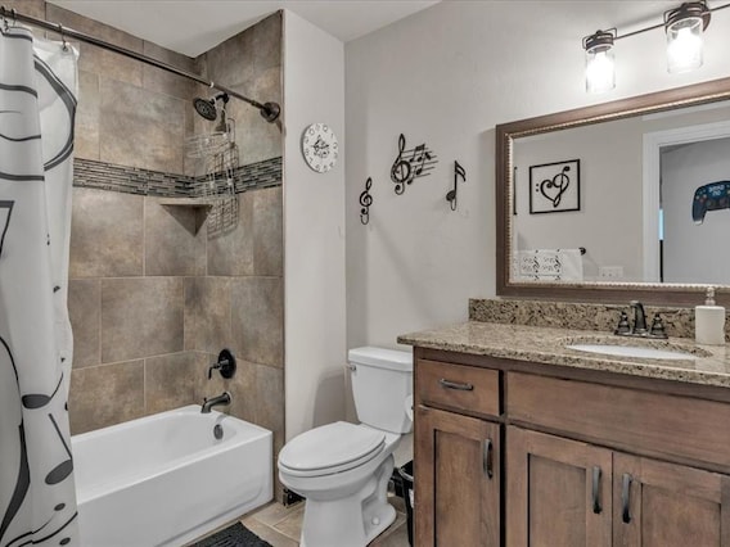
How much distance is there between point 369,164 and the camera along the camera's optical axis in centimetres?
242

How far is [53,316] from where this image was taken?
1.16 m

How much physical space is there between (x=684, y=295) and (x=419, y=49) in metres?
1.61

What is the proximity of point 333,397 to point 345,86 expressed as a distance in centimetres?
175

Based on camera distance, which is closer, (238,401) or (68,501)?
(68,501)

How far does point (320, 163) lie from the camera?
7.93 ft

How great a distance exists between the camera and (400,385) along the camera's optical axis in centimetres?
205

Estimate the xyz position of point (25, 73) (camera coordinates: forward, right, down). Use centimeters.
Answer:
(116, -85, -50)

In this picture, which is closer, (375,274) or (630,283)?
(630,283)

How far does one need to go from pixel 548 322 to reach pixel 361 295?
3.41 ft

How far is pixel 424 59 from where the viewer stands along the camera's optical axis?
2.19m

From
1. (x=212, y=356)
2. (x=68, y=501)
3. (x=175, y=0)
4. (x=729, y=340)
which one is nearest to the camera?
(x=68, y=501)

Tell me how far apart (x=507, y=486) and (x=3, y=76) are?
1.73 m

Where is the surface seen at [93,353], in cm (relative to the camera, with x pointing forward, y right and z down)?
(239, -141, 42)

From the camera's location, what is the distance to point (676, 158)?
1520mm

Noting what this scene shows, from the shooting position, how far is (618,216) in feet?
5.35

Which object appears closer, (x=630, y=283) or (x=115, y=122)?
(x=630, y=283)

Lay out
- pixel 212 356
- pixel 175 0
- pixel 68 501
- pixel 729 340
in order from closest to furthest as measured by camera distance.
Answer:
1. pixel 68 501
2. pixel 729 340
3. pixel 175 0
4. pixel 212 356

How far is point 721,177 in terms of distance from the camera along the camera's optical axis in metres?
1.44

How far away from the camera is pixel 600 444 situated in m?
1.15

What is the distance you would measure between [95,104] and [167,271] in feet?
3.12

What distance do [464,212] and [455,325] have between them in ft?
1.79

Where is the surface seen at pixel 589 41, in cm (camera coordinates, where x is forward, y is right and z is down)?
(161, 82, -85)
